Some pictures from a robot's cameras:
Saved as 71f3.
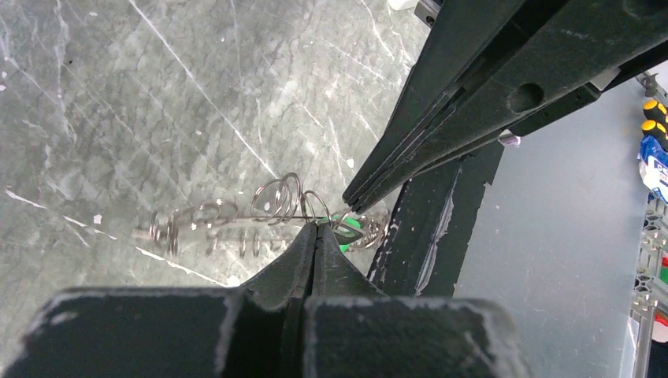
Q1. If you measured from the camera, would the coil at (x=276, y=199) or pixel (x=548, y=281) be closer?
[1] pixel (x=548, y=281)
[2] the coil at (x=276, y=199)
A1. 2

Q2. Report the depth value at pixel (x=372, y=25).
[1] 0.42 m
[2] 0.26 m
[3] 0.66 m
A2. 1

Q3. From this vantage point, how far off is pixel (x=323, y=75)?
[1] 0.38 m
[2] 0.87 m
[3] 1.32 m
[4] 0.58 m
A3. 1

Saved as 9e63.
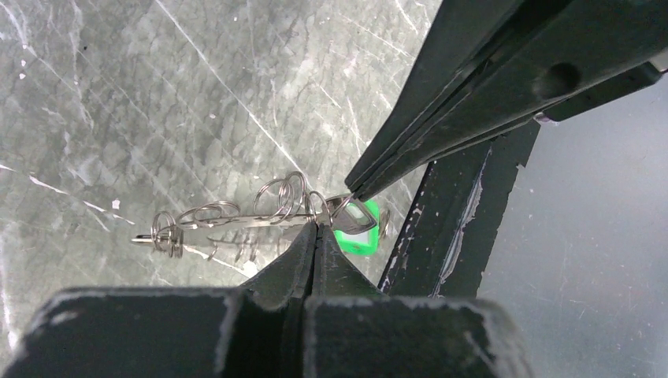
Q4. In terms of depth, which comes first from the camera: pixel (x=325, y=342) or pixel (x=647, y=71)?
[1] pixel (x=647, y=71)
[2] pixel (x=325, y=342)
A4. 2

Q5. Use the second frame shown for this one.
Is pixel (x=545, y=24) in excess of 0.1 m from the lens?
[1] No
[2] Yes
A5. 1

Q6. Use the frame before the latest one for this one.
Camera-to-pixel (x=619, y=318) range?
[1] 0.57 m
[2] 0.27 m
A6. 1

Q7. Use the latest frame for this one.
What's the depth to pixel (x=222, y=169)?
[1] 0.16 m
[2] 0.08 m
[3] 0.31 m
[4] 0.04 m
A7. 3

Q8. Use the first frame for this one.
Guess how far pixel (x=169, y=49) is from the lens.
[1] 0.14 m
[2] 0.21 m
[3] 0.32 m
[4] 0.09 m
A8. 3

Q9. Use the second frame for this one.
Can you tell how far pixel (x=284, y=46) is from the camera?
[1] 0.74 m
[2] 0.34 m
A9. 2

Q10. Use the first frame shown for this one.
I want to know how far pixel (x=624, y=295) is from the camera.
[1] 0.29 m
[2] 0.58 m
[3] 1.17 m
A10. 2

